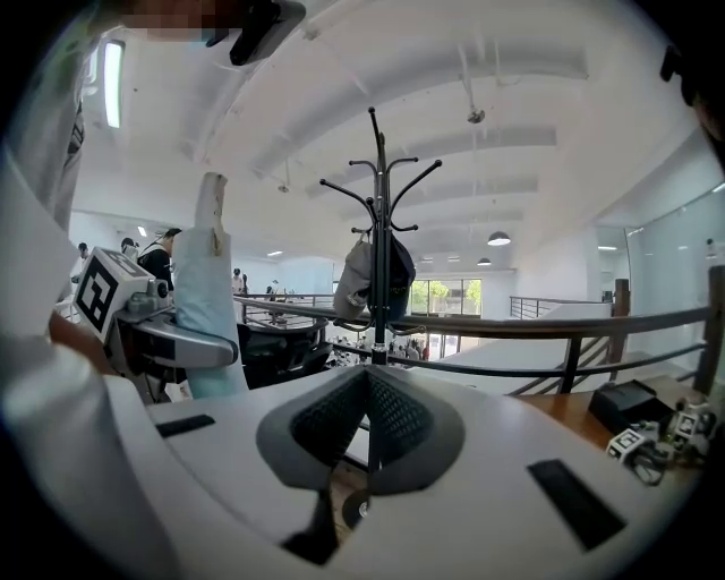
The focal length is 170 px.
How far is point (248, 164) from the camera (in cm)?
260.3
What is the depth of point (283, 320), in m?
3.620
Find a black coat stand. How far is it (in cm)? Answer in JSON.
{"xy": [378, 206], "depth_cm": 50.8}
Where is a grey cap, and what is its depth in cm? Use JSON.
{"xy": [354, 287], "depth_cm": 51.4}
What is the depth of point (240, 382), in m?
0.151
